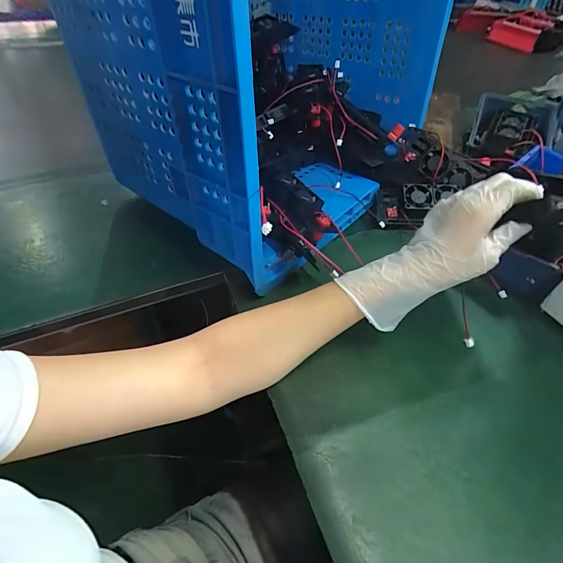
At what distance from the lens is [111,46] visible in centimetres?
34.6

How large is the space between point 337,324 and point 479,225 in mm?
146

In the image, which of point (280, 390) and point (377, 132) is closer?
point (280, 390)

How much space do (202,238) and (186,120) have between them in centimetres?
14.5

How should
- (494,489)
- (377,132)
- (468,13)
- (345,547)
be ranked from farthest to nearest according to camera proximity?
(468,13) > (377,132) > (494,489) > (345,547)

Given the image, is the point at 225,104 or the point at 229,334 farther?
the point at 229,334

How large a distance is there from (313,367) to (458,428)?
14.1cm

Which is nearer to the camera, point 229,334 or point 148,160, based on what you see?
point 229,334

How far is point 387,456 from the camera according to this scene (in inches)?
11.82

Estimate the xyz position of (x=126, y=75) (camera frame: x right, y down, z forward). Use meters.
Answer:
(-0.156, -0.208, 0.357)

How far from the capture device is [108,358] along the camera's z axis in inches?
10.71

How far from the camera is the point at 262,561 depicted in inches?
15.02

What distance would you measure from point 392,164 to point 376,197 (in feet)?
0.192

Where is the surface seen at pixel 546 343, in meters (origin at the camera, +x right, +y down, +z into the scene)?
(0.280, 0.066, 0.376)

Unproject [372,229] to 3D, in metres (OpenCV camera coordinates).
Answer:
(0.131, -0.074, 0.511)

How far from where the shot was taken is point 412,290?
31.9cm

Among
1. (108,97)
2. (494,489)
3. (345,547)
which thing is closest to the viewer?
(345,547)

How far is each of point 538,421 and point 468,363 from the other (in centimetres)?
7.4

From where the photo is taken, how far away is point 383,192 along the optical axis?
520mm

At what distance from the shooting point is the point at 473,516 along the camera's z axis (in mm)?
276

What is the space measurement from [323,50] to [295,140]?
0.175 meters

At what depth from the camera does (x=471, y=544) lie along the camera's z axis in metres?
0.263

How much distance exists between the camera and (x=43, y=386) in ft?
0.743
